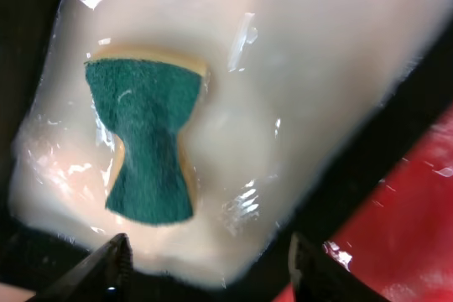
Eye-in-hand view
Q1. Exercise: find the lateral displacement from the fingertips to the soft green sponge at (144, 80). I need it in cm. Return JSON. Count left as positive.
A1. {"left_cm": 3.0}

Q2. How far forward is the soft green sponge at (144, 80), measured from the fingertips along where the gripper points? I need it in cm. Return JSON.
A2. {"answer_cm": 5.4}

